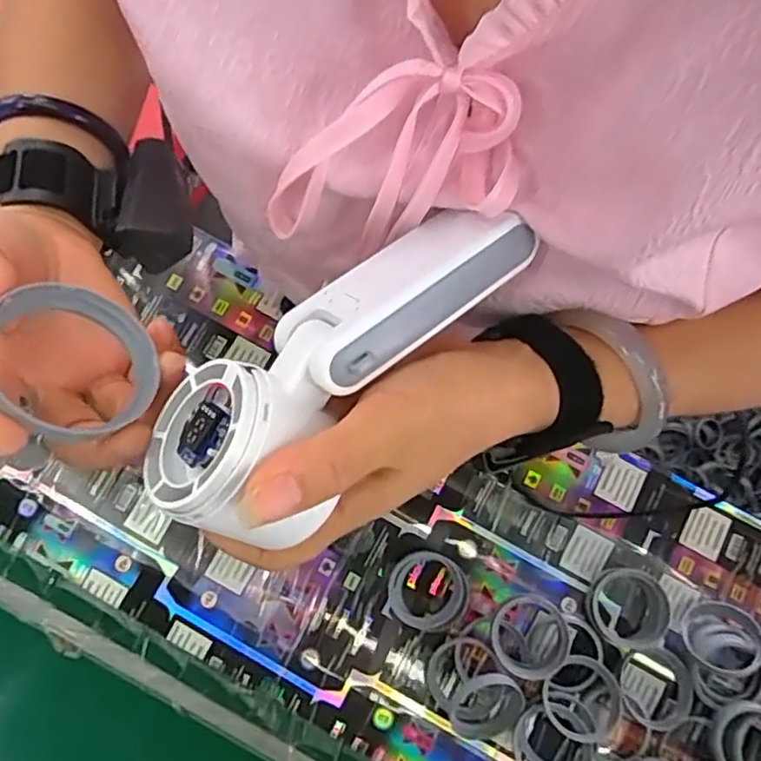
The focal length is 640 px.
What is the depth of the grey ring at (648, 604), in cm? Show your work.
Edge pixels: (586, 609), (670, 609)
Actual size ≈ 6.8 cm
Size in pixels = 670 - 586 = 84 px
Depth = focal length · actual size / size in pixels = 640 · 6.8 / 84 = 51.8 cm
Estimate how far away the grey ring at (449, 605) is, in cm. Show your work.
Edge pixels: (427, 549), (427, 632)
Actual size ≈ 6.7 cm
Size in pixels = 632 - 549 = 83 px
Depth = focal length · actual size / size in pixels = 640 · 6.7 / 83 = 51.7 cm
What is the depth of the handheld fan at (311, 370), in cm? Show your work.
Edge pixels: (449, 212), (198, 528)
Actual size ≈ 14.2 cm
Size in pixels = √((449 - 198)² + (528 - 212)²) = 404 px
Depth = focal length · actual size / size in pixels = 640 · 14.2 / 404 = 22.5 cm
